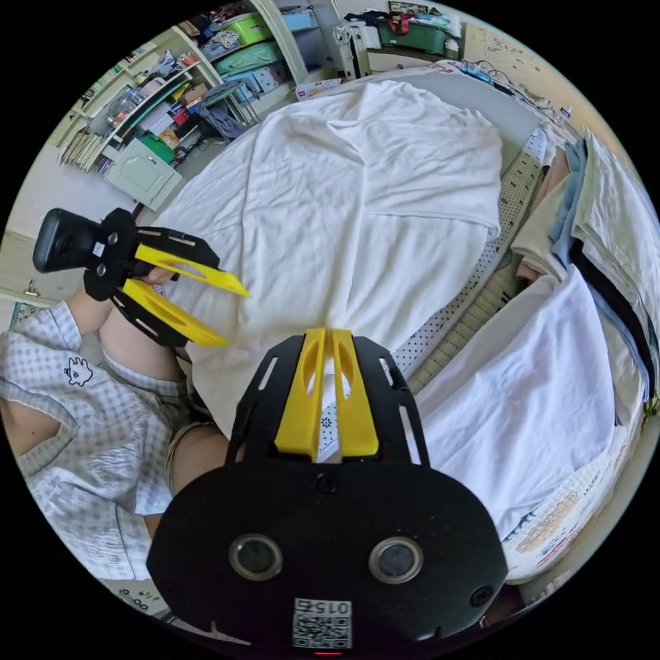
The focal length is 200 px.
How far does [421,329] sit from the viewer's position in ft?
0.79

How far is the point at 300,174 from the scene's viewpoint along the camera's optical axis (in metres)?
0.28

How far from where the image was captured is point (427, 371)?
0.24 meters

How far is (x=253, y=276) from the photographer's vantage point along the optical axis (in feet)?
0.87

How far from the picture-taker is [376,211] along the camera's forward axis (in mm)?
242

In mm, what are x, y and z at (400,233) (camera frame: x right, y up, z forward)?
(91, 143, 235)

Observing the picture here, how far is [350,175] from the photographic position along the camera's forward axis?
26.0cm

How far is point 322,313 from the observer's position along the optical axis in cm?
24.4

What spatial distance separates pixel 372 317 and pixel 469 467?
225 mm

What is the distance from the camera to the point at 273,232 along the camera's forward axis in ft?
0.90

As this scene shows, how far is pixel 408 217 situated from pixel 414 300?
4.79 inches

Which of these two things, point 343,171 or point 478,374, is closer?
point 478,374

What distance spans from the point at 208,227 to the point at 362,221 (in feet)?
1.00

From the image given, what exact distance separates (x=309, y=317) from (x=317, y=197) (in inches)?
7.83

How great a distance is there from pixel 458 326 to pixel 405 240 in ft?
0.45

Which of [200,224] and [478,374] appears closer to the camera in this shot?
[478,374]

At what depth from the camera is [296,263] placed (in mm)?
258

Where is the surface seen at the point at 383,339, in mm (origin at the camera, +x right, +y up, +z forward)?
(61, 0, 235)

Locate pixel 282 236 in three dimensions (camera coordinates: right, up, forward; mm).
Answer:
(-78, 156, 270)

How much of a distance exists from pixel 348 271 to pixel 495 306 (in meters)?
0.21

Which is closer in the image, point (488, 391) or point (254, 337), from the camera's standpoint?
point (488, 391)
